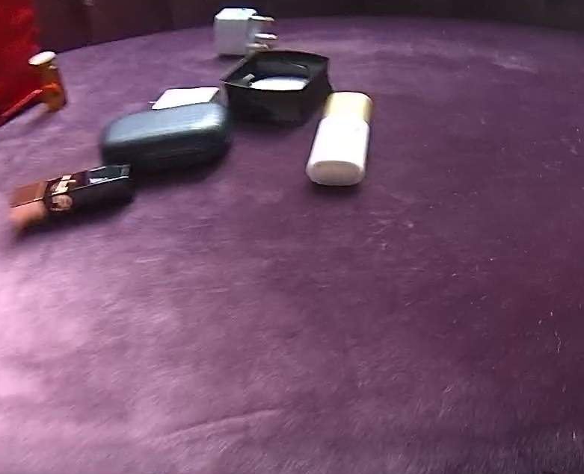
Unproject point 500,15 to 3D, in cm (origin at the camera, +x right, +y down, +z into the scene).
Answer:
(21.0, -24.4, 53.5)

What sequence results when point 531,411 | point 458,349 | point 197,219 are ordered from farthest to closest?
point 197,219, point 458,349, point 531,411

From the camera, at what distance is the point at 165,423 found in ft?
0.750

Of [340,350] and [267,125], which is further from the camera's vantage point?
[267,125]

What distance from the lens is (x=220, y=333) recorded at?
0.258 m

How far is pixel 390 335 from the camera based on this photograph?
24.7 centimetres

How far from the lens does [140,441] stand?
22.4 cm

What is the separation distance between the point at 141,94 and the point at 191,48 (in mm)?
89

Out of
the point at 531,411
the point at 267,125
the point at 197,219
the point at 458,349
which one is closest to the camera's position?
the point at 531,411

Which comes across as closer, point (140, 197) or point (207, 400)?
point (207, 400)

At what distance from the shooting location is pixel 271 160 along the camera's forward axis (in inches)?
13.81

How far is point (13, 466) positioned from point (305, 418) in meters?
0.141

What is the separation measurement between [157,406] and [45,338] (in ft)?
0.262

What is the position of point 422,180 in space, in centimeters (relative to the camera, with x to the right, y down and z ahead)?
(7.5, -3.4, 32.2)

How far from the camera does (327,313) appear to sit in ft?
0.850

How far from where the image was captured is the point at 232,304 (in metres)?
0.269

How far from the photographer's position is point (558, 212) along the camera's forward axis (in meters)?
0.294

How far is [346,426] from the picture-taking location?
0.718 feet

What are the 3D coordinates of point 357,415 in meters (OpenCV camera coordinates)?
(0.026, 0.073, 0.222)

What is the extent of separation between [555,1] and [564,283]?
41.0 cm

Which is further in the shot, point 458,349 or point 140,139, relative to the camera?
point 140,139

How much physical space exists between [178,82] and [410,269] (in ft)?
0.908

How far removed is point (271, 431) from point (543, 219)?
0.614 ft
